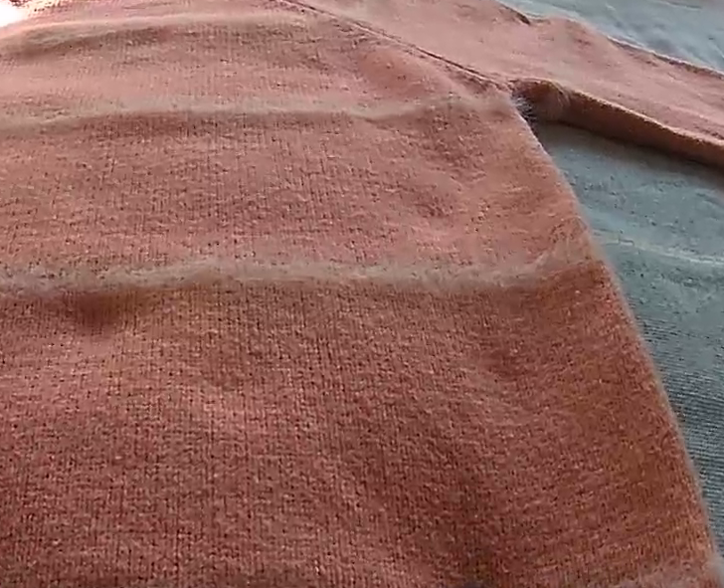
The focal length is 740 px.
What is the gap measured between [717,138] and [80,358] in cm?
30.0

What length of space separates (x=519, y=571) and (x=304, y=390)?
0.07 m

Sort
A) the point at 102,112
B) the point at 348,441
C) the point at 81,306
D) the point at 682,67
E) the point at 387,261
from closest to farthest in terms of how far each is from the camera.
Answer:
1. the point at 348,441
2. the point at 81,306
3. the point at 387,261
4. the point at 102,112
5. the point at 682,67

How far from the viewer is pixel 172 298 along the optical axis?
0.19 meters

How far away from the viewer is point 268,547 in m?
0.14

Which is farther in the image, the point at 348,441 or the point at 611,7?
the point at 611,7

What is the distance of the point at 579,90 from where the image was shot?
12.12 inches

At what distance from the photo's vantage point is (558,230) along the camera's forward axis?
22.2cm

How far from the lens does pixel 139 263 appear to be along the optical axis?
196 mm

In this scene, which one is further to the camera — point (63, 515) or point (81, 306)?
point (81, 306)

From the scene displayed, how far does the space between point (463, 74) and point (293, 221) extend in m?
0.13

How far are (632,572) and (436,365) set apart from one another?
0.228 ft

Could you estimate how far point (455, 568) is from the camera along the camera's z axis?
0.15 m

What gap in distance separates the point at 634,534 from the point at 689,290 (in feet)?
0.37

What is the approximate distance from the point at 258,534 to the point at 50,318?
0.08 metres

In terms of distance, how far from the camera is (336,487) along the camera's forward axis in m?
0.16

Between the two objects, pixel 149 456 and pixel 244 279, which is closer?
pixel 149 456

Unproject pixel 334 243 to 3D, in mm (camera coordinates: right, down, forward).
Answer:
(-8, -14, 212)

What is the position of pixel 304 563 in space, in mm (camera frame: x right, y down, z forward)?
(-11, 54, 142)

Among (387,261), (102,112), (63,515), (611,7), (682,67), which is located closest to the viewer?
(63,515)

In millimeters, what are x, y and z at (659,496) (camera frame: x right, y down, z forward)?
(73, 44, 162)

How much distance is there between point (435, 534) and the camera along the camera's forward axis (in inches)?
5.97

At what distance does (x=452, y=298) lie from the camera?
20.3cm
